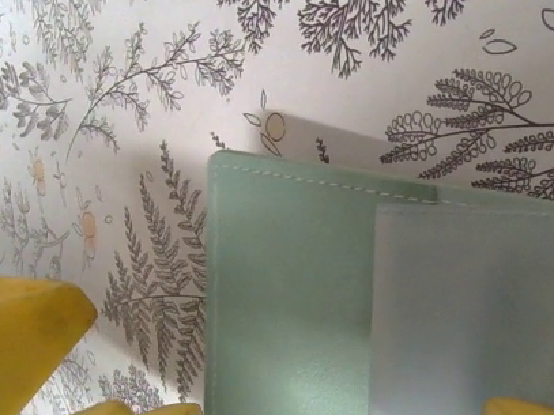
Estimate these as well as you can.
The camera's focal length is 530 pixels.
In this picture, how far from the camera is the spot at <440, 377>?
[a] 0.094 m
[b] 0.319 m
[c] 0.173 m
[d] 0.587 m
a
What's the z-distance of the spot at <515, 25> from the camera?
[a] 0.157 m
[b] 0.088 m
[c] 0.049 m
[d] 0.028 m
b
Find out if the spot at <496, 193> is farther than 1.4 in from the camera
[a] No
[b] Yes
b
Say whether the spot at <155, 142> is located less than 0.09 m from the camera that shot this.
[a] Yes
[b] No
b
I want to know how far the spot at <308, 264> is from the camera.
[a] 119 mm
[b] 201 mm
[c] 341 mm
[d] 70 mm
a
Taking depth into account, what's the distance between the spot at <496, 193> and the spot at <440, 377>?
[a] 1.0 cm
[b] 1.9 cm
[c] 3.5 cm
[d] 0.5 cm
c
